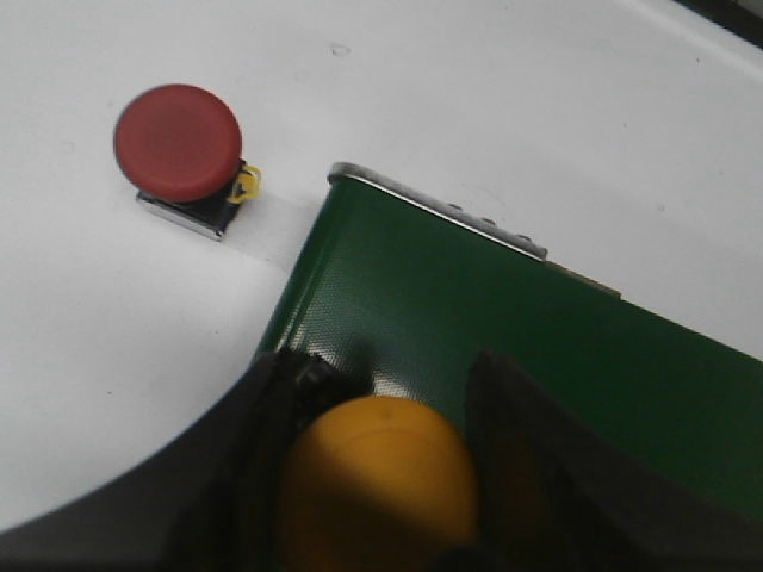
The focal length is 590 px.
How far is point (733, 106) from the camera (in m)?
0.330
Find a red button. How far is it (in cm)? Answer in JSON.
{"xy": [175, 136], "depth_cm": 18.6}
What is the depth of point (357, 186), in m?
0.202
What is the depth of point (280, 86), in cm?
27.4
